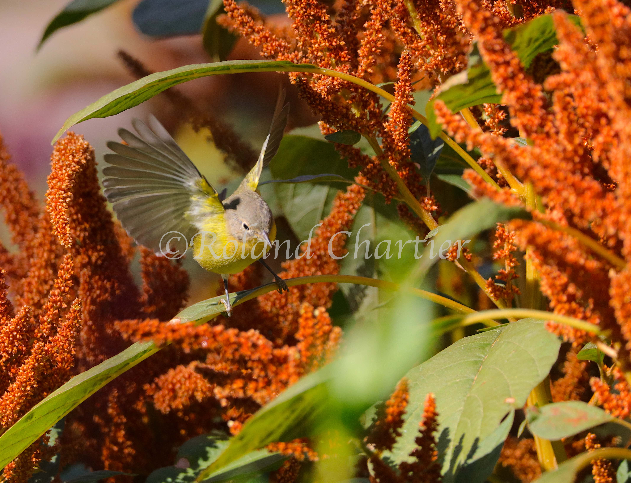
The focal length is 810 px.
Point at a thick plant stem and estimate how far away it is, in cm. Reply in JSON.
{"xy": [543, 388], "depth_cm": 31.5}
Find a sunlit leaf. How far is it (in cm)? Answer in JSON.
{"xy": [170, 81], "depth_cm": 31.6}
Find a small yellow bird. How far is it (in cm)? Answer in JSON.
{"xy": [192, 199], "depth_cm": 40.2}
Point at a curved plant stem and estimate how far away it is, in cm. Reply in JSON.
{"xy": [359, 282], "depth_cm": 34.4}
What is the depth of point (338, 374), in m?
0.245
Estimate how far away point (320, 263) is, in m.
0.407
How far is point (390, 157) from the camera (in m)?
0.342
